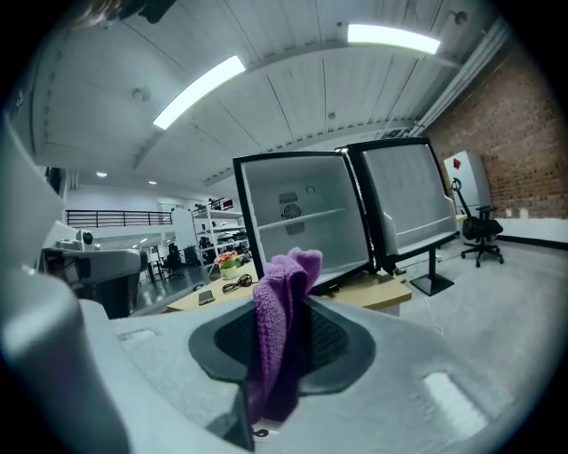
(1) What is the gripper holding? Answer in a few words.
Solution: a purple cloth
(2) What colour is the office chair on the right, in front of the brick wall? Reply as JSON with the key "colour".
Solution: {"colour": "black"}
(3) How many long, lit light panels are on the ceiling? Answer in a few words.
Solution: two
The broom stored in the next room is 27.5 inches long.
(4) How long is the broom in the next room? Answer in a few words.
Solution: 27.5 inches
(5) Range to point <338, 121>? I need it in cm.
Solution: In this image, the depth of point <338, 121> is roughly 215.9 cm.
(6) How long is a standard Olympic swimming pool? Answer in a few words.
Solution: 50 metres
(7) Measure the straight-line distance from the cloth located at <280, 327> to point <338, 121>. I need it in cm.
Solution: A straight line from the cloth located at <280, 327> to point <338, 121> would be 322.3 cm long.
